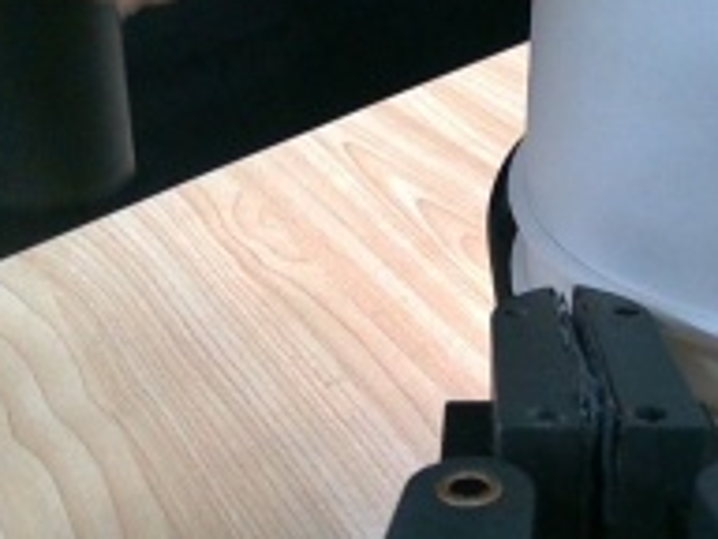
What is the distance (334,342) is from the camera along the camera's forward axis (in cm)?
30.9

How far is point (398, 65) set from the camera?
4.172ft

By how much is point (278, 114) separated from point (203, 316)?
3.037ft

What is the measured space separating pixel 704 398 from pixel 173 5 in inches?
43.89

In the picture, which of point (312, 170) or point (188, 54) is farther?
point (188, 54)

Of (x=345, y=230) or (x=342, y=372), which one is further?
(x=345, y=230)

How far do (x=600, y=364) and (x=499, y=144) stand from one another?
1.089 ft

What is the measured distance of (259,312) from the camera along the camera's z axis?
0.332 m

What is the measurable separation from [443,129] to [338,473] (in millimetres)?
219

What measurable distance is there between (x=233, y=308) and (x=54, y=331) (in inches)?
2.93

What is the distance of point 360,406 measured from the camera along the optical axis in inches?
10.98

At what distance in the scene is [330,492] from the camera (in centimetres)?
25.3

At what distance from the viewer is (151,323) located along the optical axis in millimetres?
342

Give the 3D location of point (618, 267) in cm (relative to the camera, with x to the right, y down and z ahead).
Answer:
(2.8, 0.0, 8.4)

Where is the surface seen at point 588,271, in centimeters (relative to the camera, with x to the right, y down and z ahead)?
(2.6, 0.0, 8.8)

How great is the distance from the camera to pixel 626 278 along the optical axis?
0.084 meters

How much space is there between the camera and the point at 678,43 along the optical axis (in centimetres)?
6.9

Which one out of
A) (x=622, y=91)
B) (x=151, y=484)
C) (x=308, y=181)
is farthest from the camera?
(x=308, y=181)

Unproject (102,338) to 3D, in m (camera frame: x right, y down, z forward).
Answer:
(-0.099, 0.028, 0.341)

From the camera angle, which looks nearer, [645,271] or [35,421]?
[645,271]

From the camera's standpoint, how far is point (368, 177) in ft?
1.308

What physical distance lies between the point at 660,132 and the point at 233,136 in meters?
1.175

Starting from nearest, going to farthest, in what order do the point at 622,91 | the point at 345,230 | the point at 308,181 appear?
the point at 622,91 → the point at 345,230 → the point at 308,181
